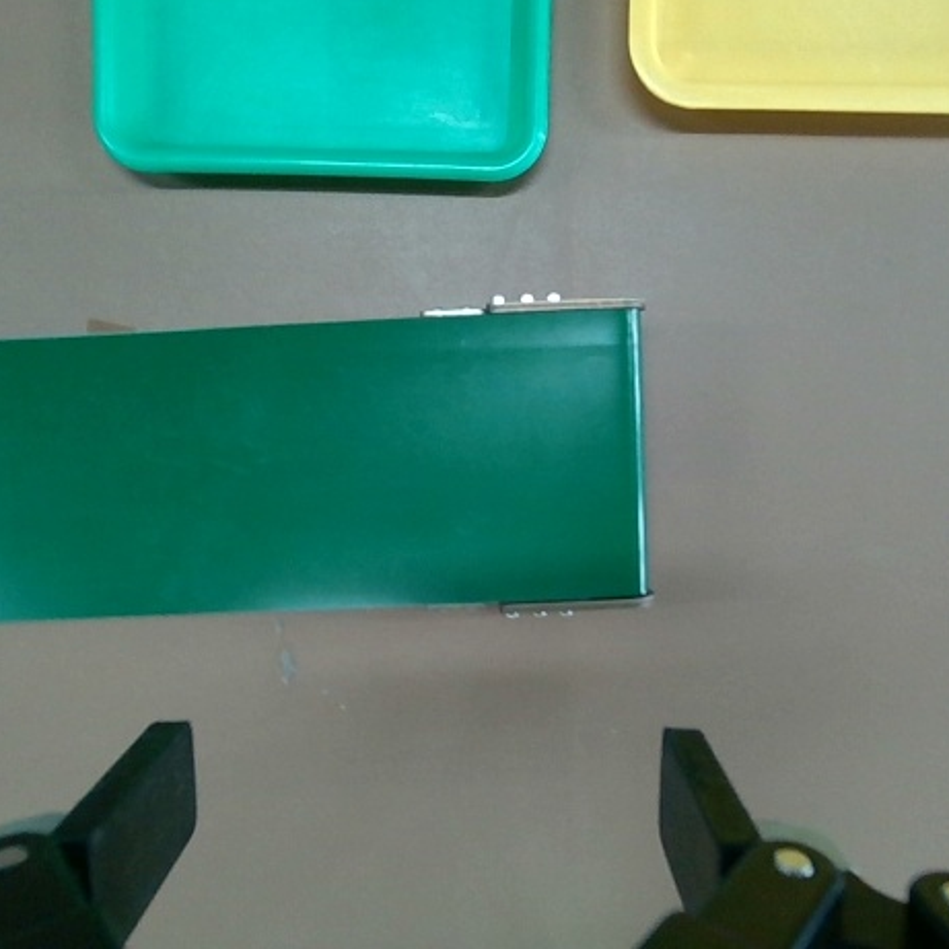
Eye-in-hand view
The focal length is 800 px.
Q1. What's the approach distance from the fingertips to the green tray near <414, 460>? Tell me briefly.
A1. 10 inches ahead.

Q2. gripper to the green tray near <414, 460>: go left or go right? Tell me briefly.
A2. For the green tray near <414, 460>, it's left.

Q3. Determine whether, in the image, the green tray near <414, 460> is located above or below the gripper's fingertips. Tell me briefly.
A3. In the image, the green tray near <414, 460> is above the gripper's fingertips.

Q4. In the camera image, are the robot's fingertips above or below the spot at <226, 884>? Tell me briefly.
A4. In the camera image, the robot's fingertips are above the spot at <226, 884>.

